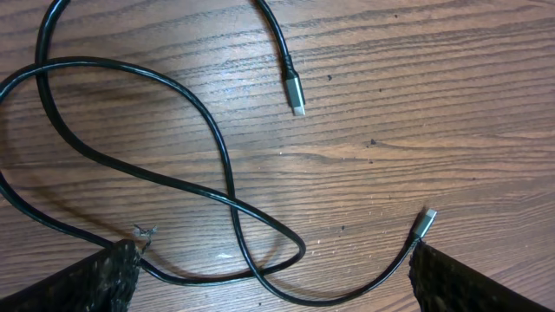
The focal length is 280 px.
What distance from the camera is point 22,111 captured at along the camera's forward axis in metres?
0.158

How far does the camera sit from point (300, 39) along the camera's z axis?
198 millimetres

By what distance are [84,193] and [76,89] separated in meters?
0.064

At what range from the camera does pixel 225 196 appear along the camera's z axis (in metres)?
0.191

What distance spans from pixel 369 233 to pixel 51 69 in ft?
0.861

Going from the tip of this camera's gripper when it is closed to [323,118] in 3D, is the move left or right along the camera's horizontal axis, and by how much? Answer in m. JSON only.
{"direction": "right", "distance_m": 0.036}

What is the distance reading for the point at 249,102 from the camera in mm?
197

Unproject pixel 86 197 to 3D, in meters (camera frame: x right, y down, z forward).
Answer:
(-0.122, 0.026, 0.178)

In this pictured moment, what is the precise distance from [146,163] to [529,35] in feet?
1.162

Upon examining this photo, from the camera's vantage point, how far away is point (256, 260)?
0.744 ft

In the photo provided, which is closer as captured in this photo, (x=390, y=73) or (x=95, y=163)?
(x=95, y=163)

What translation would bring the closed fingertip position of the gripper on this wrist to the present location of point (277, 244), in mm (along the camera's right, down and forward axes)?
(0, 38, 134)

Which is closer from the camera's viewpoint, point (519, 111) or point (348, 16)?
point (348, 16)

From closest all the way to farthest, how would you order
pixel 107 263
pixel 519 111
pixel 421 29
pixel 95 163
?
pixel 107 263 → pixel 95 163 → pixel 421 29 → pixel 519 111

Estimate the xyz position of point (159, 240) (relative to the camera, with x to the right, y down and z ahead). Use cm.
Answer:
(-8.4, 5.9, 19.8)

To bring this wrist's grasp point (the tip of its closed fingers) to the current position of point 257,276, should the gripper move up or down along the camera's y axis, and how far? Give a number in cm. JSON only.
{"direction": "down", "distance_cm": 5.8}

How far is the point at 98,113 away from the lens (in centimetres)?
17.0

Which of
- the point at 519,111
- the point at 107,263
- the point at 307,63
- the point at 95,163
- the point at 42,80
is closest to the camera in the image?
the point at 107,263

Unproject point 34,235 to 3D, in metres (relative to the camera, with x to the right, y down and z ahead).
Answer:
(-0.152, 0.049, 0.173)

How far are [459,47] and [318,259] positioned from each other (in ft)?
0.727

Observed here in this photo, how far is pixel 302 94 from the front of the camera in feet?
0.655

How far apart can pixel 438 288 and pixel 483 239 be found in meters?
0.300

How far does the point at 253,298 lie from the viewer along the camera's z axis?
0.234m

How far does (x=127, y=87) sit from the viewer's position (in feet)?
0.562

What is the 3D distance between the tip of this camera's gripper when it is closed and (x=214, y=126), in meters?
0.115

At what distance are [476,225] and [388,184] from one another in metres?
0.137

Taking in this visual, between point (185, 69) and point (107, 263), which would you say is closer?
point (107, 263)
